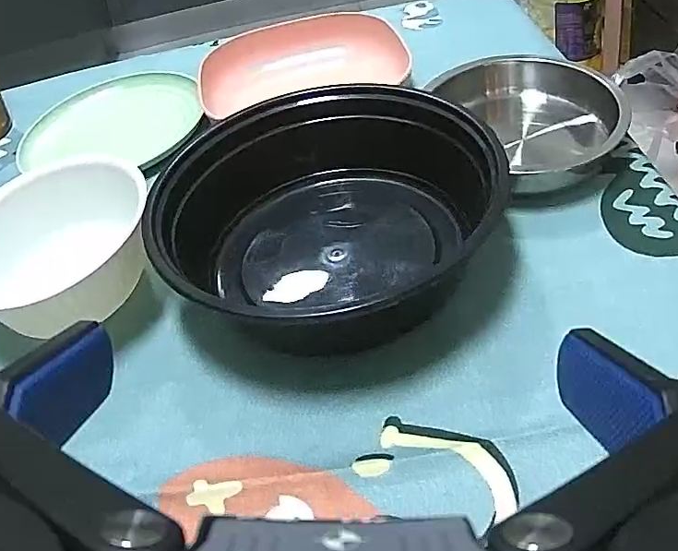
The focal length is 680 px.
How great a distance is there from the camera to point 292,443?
0.902 ft

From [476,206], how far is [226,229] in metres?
0.13

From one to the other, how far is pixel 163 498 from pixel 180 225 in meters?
0.14

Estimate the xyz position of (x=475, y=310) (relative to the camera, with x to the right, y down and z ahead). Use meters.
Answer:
(0.062, 0.017, 0.312)

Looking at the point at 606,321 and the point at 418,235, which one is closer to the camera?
the point at 606,321

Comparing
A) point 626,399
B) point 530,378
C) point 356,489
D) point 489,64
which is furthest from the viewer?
point 489,64

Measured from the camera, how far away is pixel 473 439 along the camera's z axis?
263 millimetres

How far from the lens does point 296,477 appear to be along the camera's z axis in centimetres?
26.3

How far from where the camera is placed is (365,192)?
37.9 cm

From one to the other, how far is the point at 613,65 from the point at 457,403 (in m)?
1.23

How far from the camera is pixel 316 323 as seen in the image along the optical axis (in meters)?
0.27

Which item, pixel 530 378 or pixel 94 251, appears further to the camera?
pixel 94 251

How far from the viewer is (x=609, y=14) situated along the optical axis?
1.23 metres

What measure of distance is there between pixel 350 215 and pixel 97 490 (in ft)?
1.02

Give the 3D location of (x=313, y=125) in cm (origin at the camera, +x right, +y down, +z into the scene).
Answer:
(-1.4, -8.3, 37.6)

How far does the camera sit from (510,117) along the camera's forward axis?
0.41 m

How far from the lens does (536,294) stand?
311mm
